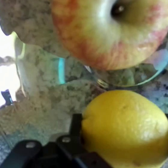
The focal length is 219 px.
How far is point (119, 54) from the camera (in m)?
0.140
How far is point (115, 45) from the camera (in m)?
0.136
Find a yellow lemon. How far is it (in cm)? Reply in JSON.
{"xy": [125, 140], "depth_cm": 13.0}
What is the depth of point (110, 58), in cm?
14.2
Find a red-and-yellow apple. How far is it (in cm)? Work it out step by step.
Pixel: (106, 38)
Edge pixels: (57, 35), (166, 35)
Size in the image = 166 − 57 = 109 px
Physical size ≈ 7.1 cm
Distance from the camera = focal length × physical size / size in the image = 219 × 7.1 / 109 = 14.3 cm
